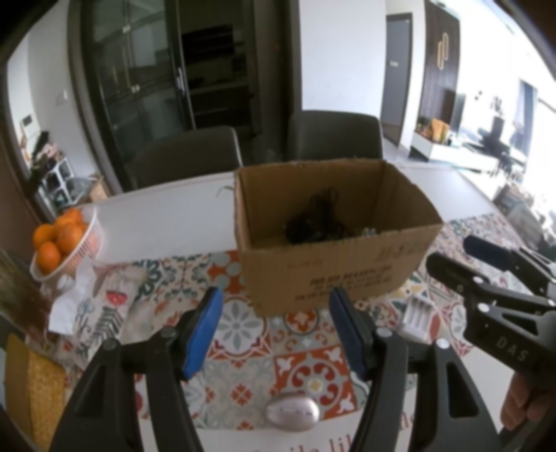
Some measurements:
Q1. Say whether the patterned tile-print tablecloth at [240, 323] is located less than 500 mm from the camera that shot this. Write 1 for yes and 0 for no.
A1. 1

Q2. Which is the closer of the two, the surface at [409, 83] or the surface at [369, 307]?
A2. surface at [369, 307]

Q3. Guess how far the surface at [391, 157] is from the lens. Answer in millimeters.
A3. 2268

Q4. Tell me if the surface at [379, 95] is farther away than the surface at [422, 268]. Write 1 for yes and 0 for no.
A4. 1

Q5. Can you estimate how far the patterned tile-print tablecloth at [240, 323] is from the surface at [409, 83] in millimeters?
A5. 3118

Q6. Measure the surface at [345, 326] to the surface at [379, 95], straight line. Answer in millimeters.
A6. 1621

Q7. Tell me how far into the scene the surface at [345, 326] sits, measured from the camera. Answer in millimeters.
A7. 84

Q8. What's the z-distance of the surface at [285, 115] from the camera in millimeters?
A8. 1382

